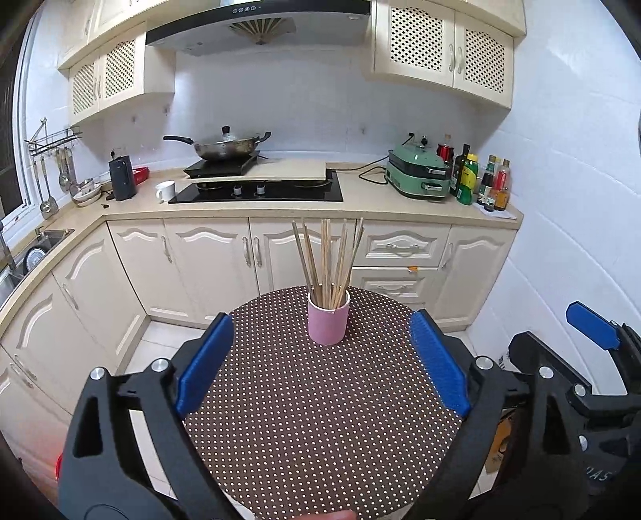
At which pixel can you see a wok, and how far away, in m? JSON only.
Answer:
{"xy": [228, 145], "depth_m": 0.903}

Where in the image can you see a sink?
(31, 251)

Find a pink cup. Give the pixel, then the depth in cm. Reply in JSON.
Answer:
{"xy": [329, 322], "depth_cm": 44.1}

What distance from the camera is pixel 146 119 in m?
1.088

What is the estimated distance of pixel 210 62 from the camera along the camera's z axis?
960 mm

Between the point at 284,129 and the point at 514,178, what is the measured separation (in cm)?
120.8

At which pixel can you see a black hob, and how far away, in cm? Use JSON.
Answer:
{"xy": [256, 192], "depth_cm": 94.7}

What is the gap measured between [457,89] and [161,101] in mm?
1585

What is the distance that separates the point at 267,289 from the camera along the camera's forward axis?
1.061 meters

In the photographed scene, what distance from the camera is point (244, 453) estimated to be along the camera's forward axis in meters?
0.272

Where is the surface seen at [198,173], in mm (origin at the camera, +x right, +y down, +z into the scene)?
(-511, -311, 905)

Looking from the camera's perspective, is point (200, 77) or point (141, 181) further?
point (141, 181)

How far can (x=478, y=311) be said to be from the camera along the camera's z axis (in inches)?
46.34

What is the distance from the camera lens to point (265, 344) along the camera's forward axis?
473 mm

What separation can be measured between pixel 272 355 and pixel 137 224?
2.940 feet

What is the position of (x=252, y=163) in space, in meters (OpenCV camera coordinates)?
(-0.334, -0.408, 1.108)

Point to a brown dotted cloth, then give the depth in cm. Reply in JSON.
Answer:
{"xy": [320, 419], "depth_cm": 34.0}

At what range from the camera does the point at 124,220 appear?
33.91 inches

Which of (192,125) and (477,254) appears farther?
(192,125)

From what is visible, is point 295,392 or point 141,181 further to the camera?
point 141,181

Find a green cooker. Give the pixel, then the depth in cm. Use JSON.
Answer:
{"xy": [419, 176], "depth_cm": 92.1}

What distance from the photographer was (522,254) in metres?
0.855
